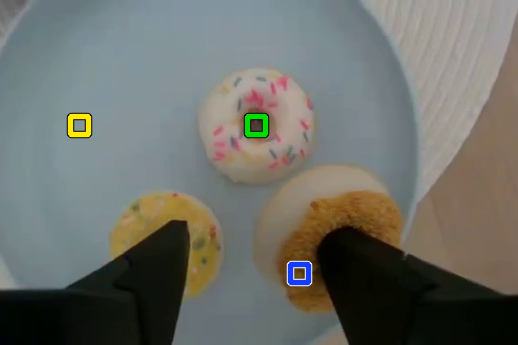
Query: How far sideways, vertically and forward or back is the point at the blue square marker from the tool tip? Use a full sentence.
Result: To touch the point at the blue square marker, the robot must shift its gripper 0.5 inches right, 0.2 inches down and 0.7 inches back.
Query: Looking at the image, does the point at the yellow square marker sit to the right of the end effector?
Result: no
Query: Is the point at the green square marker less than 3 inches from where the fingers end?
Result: yes
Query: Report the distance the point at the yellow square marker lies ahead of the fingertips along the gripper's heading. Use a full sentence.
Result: Depth-wise, along the approach, the point at the yellow square marker lies in front of the fingers by 1.9 inches.
